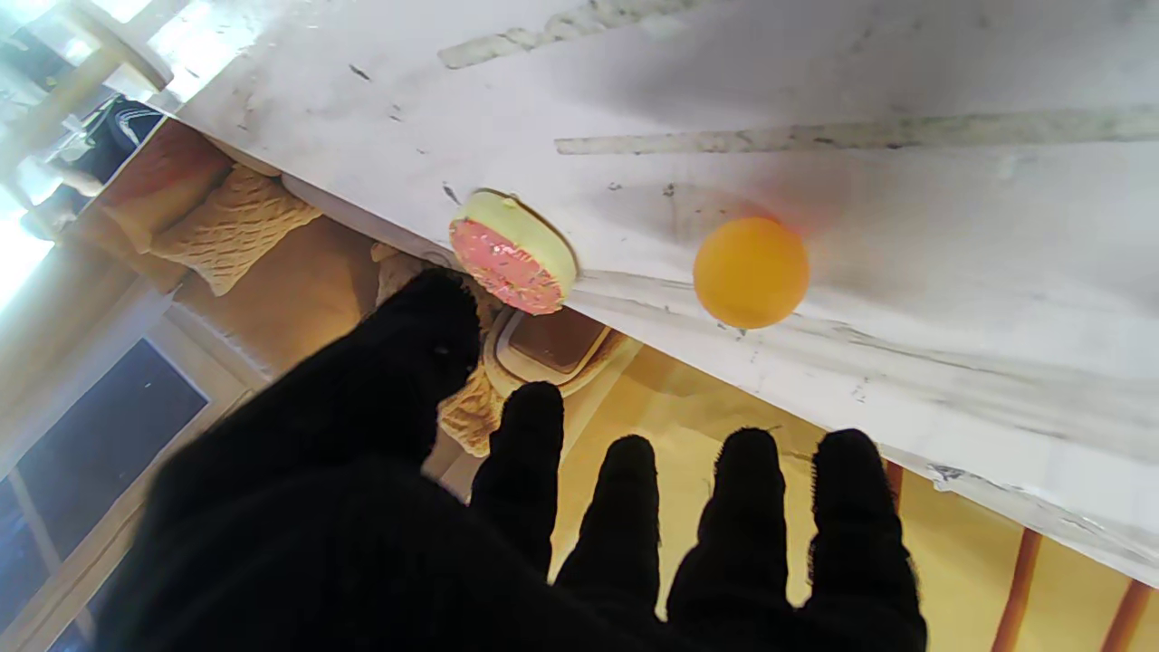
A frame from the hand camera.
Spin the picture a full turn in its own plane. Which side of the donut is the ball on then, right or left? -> Right.
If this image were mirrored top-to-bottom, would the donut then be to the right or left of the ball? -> Left.
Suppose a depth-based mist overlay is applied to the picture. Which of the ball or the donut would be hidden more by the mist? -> The donut.
